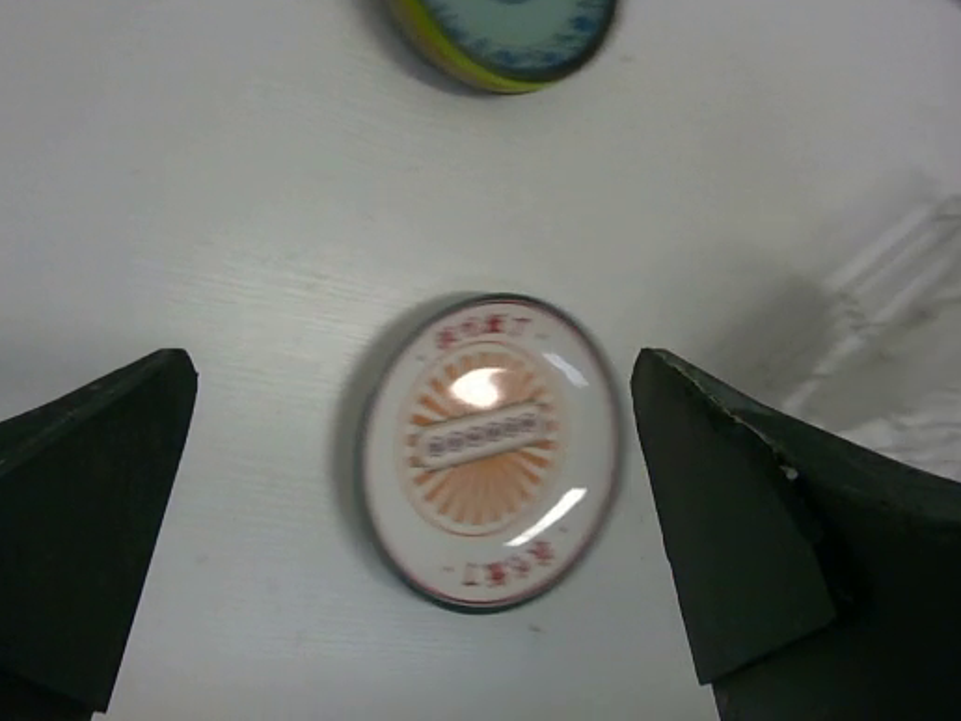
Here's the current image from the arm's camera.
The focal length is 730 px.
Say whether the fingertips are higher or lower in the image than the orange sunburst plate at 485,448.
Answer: Higher
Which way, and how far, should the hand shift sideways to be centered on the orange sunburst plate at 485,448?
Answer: Right: 3.3 centimetres
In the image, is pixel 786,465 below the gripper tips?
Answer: Yes
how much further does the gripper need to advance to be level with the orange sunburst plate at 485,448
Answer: 11.0 centimetres
